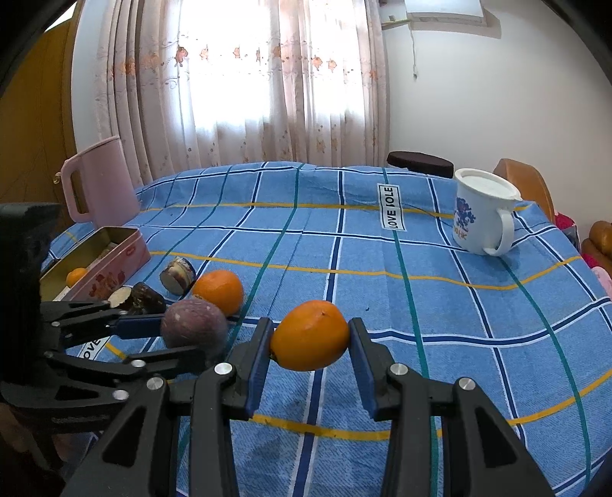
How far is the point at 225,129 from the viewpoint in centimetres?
111.0

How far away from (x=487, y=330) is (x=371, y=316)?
0.379 feet

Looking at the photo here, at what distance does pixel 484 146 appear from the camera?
1.52 m

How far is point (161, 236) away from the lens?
0.34 metres

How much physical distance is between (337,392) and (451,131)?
8.086 feet

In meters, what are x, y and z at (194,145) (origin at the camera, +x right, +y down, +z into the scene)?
(-0.579, -0.596, 0.982)

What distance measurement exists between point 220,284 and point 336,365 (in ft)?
0.37

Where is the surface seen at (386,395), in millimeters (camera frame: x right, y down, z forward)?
(26, 45, 68)

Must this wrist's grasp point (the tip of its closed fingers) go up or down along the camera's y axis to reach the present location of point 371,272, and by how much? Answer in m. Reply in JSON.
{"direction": "up", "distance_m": 0.027}

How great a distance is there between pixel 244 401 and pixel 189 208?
445 millimetres

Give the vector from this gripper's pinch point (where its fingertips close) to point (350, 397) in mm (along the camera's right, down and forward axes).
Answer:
(26, 51, 4)

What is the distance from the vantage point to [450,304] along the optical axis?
0.632 ft

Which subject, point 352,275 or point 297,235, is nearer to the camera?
point 352,275

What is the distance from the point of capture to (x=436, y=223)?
1.058 feet

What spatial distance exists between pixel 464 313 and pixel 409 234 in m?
0.15

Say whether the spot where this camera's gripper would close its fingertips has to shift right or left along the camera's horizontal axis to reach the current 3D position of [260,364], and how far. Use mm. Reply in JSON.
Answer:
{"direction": "left", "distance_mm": 20}

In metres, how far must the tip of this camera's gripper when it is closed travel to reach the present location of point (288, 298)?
0.09

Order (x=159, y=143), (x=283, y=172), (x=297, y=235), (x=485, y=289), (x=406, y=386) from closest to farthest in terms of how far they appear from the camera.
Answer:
(x=406, y=386) < (x=485, y=289) < (x=297, y=235) < (x=283, y=172) < (x=159, y=143)

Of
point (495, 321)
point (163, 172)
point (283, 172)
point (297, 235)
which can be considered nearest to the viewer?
point (495, 321)

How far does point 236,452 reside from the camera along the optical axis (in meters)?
0.10

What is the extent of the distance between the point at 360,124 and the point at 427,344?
211.6 cm

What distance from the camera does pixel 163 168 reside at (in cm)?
92.8

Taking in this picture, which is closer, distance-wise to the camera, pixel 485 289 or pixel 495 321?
pixel 495 321

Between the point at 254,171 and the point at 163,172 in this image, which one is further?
the point at 163,172

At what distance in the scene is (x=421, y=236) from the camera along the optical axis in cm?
29.8

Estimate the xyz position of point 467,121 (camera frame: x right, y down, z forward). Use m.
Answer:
(1.485, -1.326, 1.520)

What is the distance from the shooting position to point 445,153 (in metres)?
1.84
